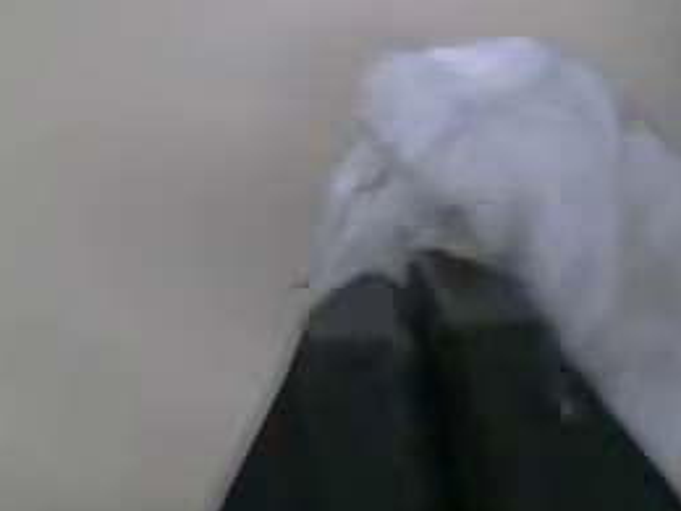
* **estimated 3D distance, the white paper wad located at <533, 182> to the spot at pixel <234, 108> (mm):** 53
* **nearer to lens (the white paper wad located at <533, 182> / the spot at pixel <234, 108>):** white paper wad located at <533, 182>
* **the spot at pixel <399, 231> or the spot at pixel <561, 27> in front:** spot at pixel <399, 231>
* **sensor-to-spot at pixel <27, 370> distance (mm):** 115
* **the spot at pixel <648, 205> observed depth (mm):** 98
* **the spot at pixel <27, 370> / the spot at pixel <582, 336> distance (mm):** 61
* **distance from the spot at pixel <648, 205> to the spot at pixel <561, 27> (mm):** 50
